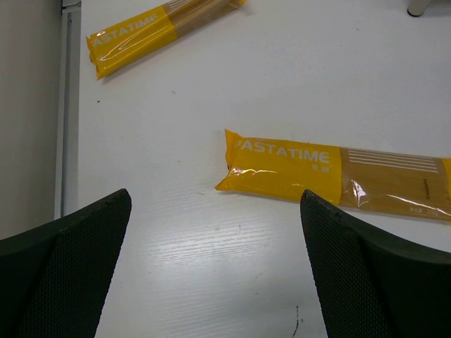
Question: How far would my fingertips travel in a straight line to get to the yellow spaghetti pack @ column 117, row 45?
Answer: About 40.2 cm.

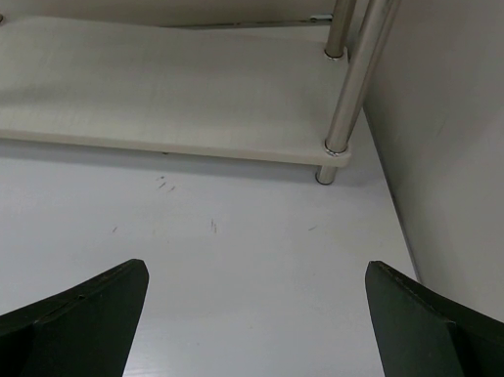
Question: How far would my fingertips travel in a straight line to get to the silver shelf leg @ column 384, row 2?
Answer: About 24.4 cm.

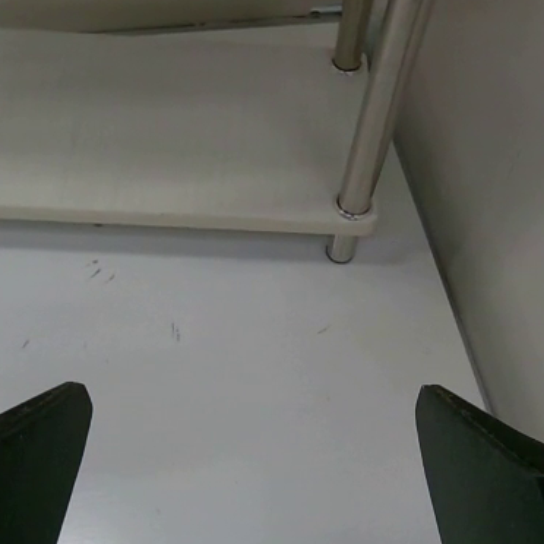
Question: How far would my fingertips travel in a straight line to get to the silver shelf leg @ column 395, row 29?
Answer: About 24.3 cm.

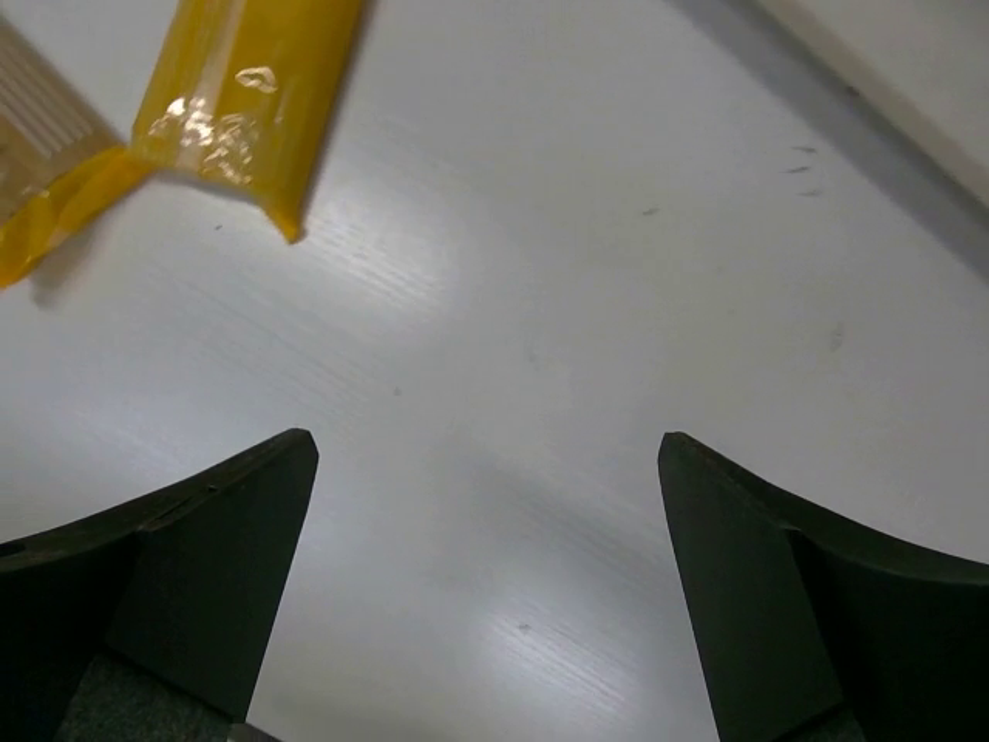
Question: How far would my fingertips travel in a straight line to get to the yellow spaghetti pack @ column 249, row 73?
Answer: About 24.5 cm.

